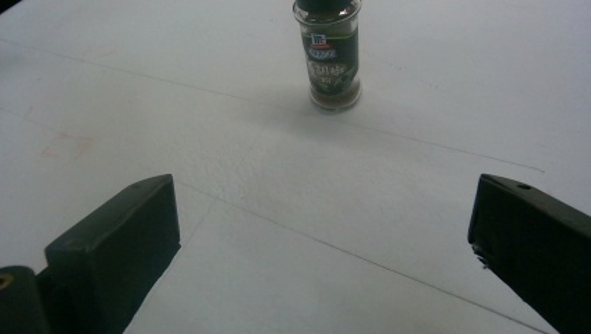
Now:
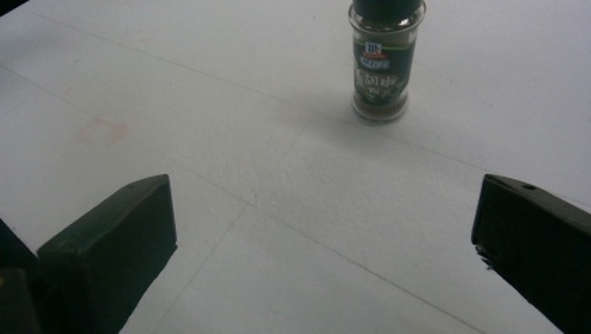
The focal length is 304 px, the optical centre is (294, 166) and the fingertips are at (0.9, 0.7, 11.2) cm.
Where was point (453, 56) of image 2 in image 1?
[401, 44]
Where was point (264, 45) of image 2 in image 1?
[224, 50]
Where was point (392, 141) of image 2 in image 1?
[349, 126]
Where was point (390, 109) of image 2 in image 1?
[345, 97]
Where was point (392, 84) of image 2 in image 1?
[341, 72]
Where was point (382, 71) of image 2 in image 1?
[330, 60]
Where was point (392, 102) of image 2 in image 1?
[345, 90]
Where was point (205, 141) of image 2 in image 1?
[172, 144]
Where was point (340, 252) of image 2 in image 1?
[307, 233]
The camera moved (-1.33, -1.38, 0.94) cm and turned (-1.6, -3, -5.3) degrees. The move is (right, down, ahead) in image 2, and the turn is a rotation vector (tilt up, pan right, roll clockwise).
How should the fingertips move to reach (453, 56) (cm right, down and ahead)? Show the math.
In image 1: (401, 44)
Lens distortion: small
Corrected for the turn = (401, 44) rotated by (1.6, 3, 5.3) degrees = (432, 43)
Shift in x = 432 - 453 = -21 px
Pixels from centre = 432 - 294 = 138 px
Depth = (focal length * move right - pixels from centre * move ahead) / shift = (304 * (-1.33) - 138 * 0.94) / (-21) = (-404.32 - 129.72) / (-21) = -534.04 / (-21) = 25.4 cm
Right of the camera ~ 13.4 cm
Down from the camera ~ -9.3 cm
From the fingertips = (right, down, depth) - fingertips = (13.4, -9.3, 25.4) - (0.9, 0.7, 11.2) = (12.5, -10.0, 14.2) cm
Between the fingers? no
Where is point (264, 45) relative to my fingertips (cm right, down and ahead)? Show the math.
In image 1: (224, 50)
Lens distortion: small, but there's too little parallax to triangulate reliably
Depth by eye ~ 30.6 cm
Right of the camera = (x - centre x) * depth / focal length = (264 - 294) * 30.6 / 304 = -3.0 cm
Down from the camera = (y - centre y) * depth / focal length = (45 - 166) * 30.6 / 304 = -12.2 cm
From the fingertips = (right, down, depth) - fingertips = (-3.0, -12.2, 30.6) - (0.9, 0.7, 11.2) = (-3.9, -12.9, 19.4) cm
Between the fingers? no
